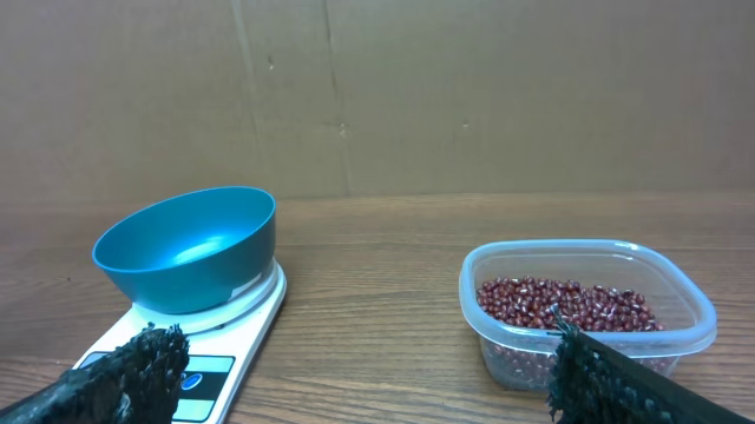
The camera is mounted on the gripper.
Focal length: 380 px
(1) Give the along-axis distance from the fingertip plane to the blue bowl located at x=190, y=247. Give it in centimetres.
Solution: ~31 cm
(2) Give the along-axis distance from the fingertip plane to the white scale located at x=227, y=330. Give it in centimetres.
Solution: ~19 cm
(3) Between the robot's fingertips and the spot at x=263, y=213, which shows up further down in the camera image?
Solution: The robot's fingertips
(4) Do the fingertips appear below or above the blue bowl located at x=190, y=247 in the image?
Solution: Below
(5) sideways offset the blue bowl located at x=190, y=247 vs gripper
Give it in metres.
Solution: 0.21 m to the left
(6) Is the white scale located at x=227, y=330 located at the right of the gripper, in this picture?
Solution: No
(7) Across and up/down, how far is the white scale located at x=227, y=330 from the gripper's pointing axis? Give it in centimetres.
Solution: 13 cm to the left, 17 cm down
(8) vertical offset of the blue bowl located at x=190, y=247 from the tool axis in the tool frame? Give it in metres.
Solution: 0.15 m down
